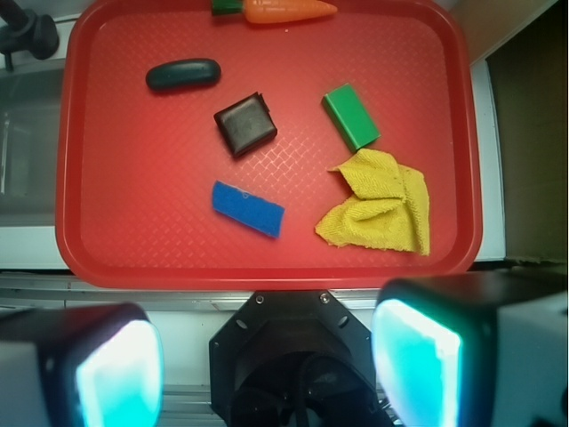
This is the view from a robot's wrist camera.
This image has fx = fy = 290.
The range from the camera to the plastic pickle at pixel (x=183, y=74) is 26 cm.
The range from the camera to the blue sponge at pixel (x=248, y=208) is 26 cm.
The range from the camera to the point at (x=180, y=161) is 27 cm.
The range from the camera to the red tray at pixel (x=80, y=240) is 26 cm.
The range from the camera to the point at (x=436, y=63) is 29 cm.
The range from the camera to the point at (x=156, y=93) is 28 cm.
